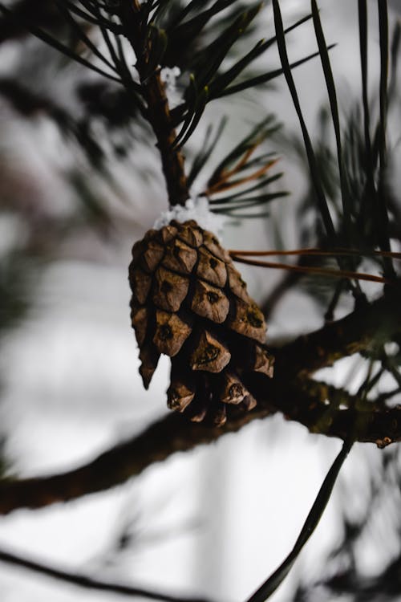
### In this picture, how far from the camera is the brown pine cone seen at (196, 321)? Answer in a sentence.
It's roughly 7.5 in from the lens.

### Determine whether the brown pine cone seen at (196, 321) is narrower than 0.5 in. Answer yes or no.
No.

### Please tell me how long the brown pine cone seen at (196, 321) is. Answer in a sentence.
I'd put the brown pine cone seen at (196, 321) at 1.9 in.

